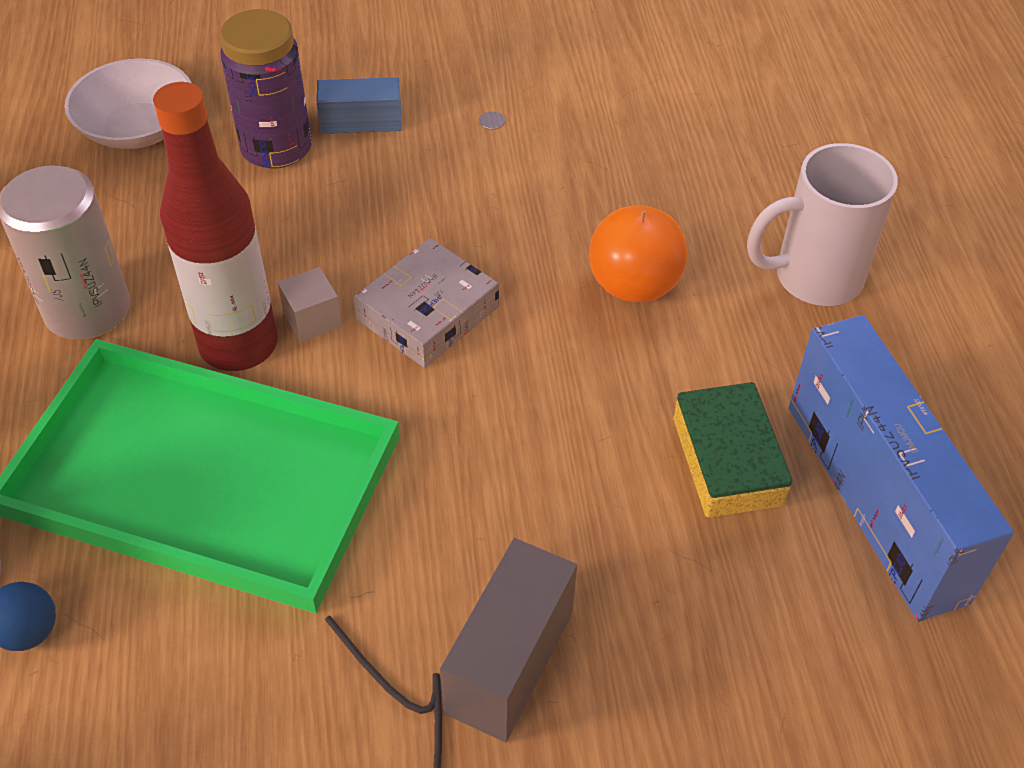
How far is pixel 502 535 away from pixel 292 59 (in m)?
0.425

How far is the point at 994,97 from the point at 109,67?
2.595 ft

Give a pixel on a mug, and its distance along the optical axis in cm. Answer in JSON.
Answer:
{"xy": [828, 228], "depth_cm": 92.7}

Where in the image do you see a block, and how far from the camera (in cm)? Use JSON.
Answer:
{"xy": [310, 304], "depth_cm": 93.8}

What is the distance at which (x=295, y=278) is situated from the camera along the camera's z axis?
37.56 inches

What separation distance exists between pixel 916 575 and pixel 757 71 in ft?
1.800

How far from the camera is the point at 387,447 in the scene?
0.882m

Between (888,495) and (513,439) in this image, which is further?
(513,439)

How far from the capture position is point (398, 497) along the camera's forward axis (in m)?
0.874

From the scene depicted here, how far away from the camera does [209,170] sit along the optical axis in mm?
813

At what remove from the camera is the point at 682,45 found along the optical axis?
3.907 feet

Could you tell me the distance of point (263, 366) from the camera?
945 mm

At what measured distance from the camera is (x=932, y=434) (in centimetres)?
80.0

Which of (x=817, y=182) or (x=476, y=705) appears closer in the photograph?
(x=476, y=705)

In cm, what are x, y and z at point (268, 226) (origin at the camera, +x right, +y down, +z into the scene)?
(-19.9, -12.9, 103.7)

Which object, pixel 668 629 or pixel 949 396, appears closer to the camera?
pixel 668 629

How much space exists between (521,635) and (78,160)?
61.1 cm

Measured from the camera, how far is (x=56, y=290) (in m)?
0.911

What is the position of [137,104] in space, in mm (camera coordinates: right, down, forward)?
(-332, -248, 1124)
